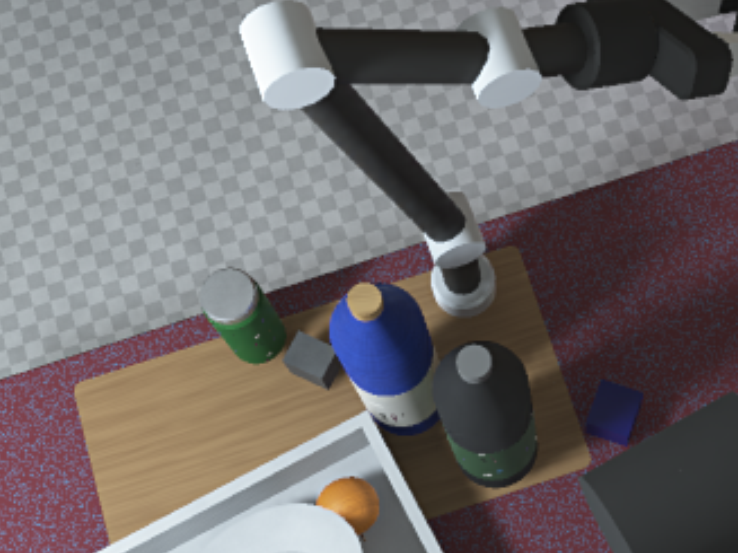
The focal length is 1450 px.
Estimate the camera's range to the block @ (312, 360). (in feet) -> 5.0 ft
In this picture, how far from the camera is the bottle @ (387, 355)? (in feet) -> 4.3 ft
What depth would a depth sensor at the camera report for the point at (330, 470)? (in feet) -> 5.0 ft
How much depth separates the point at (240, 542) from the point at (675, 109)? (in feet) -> 3.0 ft
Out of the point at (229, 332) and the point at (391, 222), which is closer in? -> the point at (229, 332)
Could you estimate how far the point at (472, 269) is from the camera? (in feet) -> 4.9 ft
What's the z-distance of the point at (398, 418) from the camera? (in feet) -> 4.8 ft
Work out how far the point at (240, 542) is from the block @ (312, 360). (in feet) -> 0.7 ft
